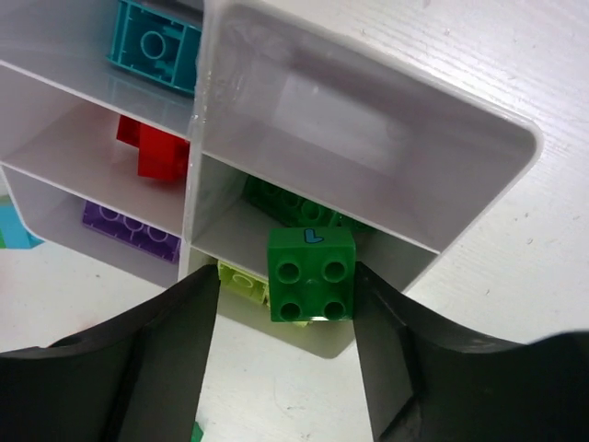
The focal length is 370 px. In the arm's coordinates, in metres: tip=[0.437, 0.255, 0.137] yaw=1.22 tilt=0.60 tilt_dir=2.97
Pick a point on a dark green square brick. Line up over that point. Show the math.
Dark green square brick: at (311, 261)
Where the gripper would land: (283, 270)
Error right in the picture ≈ 0.012 m
Error up in the picture ≈ 0.008 m
Picture right, in the arm's axes = (cos(yaw), sin(yaw)) = (cos(1.22), sin(1.22)) = (0.344, 0.939)
Picture up, in the arm's axes = (-sin(yaw), cos(yaw)) = (-0.939, 0.344)
Move = error right · picture right + error up · picture up = 0.012 · (0.344, 0.939) + 0.008 · (-0.939, 0.344) = (-0.003, 0.014) m
Target = tip + move = (0.437, 0.255) + (-0.003, 0.014) = (0.434, 0.269) m
Distance to move = √((-0.003)² + 0.014²) = 0.014 m
Lined up before the move (within 0.02 m)? 0.014 < 0.02, so yes
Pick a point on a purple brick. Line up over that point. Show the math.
Purple brick: at (144, 237)
Where the gripper would land: (283, 270)
Error right in the picture ≈ -0.097 m
Error up in the picture ≈ -0.009 m (measured parallel to the ground, though from here the point appears above the landing spot)
Picture right, in the arm's axes = (cos(yaw), sin(yaw)) = (cos(1.22), sin(1.22)) = (0.344, 0.939)
Picture up, in the arm's axes = (-sin(yaw), cos(yaw)) = (-0.939, 0.344)
Move = error right · picture right + error up · picture up = -0.097 · (0.344, 0.939) + (-0.009) · (-0.939, 0.344) = (-0.025, -0.094) m
Target = tip + move = (0.437, 0.255) + (-0.025, -0.094) = (0.412, 0.161) m
Distance to move = √((-0.025)² + (-0.094)²) = 0.097 m
Lined up before the move (within 0.02 m)? 0.097 ≥ 0.02, so no
